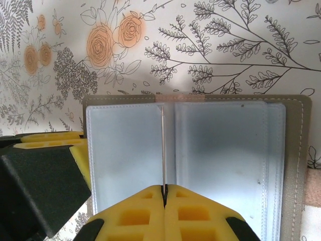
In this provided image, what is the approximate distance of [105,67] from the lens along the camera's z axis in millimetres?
191

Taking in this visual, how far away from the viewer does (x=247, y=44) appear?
4.70 inches

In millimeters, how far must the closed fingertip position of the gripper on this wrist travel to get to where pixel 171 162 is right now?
45

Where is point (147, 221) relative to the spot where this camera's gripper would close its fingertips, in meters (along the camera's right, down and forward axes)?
(-0.006, 0.001, -0.022)

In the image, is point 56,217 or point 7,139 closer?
point 56,217

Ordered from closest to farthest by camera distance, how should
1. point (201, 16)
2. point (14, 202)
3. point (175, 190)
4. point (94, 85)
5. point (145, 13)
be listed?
point (175, 190) < point (14, 202) < point (201, 16) < point (145, 13) < point (94, 85)

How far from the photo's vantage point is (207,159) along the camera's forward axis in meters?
0.129

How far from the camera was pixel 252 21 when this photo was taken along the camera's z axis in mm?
116

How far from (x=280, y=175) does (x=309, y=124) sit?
0.033 metres

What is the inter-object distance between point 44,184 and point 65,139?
0.041 m

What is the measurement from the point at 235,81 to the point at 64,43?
198 mm

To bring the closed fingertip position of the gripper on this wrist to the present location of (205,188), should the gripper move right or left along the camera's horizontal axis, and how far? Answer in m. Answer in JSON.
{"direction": "right", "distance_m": 0.028}

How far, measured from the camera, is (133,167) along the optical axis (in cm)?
13.3

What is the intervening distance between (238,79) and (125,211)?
0.334 feet

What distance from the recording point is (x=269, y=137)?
0.115m

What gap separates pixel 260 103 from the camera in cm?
11.5

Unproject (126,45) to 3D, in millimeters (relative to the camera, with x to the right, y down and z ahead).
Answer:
(-32, -67, 173)

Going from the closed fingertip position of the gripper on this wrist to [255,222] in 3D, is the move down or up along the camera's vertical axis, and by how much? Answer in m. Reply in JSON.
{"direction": "down", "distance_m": 0.030}

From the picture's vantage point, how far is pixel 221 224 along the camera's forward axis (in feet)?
0.192

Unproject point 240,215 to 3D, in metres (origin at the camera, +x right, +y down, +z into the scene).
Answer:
(0.025, 0.031, 0.063)

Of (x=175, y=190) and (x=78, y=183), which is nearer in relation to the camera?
(x=175, y=190)

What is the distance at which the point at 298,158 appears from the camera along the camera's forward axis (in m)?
0.111

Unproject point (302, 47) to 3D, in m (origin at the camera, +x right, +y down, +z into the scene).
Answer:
(0.076, -0.039, 0.105)

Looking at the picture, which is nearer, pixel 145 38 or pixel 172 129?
pixel 172 129

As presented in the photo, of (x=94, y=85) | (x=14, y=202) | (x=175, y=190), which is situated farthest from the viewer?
(x=94, y=85)

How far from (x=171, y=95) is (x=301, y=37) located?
8.7cm

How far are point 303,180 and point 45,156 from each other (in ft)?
0.498
